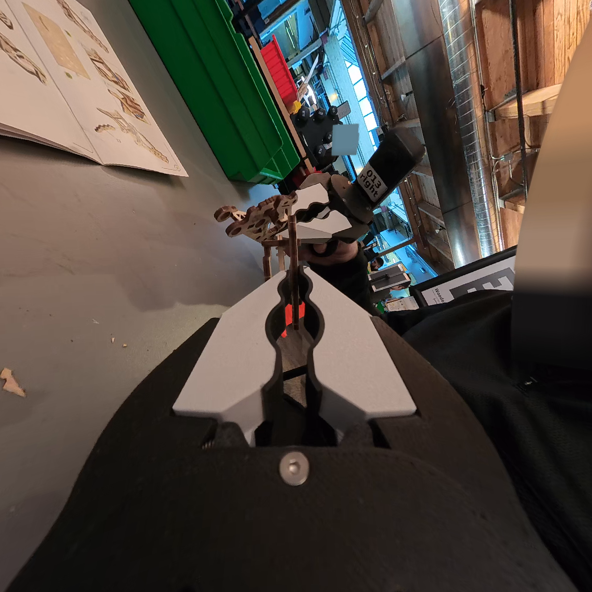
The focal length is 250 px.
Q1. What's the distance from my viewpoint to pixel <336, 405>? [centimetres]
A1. about 6.7 cm

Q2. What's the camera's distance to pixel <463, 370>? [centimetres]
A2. about 26.5 cm

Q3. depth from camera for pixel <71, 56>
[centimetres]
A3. about 18.3 cm

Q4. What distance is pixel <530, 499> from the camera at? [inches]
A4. about 6.9 in

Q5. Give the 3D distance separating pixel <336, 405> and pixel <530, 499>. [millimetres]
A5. about 219 mm

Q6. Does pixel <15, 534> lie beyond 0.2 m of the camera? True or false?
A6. false

